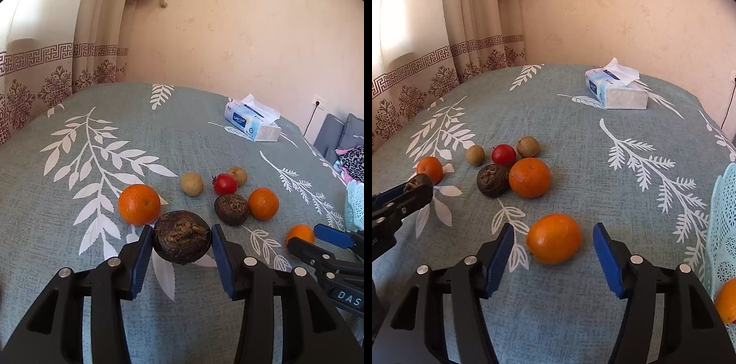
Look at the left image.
(1) Can you tell if the red fruit seen at (224, 184) is more than 4.1 inches away from the camera? True or false?
Solution: true
(2) Can you tell if the spot at (58, 120) is more than 6.4 inches away from the camera? True or false?
Solution: true
(3) Can you tell if the dark wrinkled fruit seen at (182, 236) is more than 2.3 inches away from the camera? True or false?
Solution: true
(4) Can you tell if the teal leaf-print tablecloth seen at (44, 224) is more than 4 inches away from the camera? True or false?
Solution: true
(5) Can you tell if the spot at (318, 178) is more than 9 inches away from the camera? True or false?
Solution: true
(6) Can you tell if the spot at (322, 216) is more than 3.8 inches away from the camera? True or false?
Solution: true
